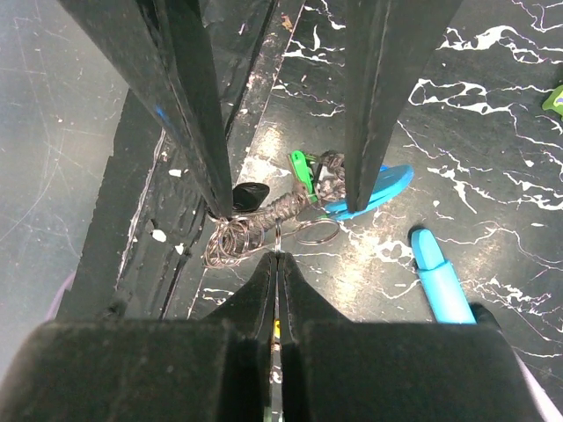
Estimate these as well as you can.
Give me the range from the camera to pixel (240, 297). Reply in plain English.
Pixel (240, 297) has a depth from the camera of 0.093 meters.
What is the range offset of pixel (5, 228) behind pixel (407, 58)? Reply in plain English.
The camera's distance to pixel (5, 228) is greater than its distance to pixel (407, 58) by 0.352 meters.
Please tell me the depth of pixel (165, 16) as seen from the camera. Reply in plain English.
Along the camera's viewing axis, pixel (165, 16) is 0.073 meters out.
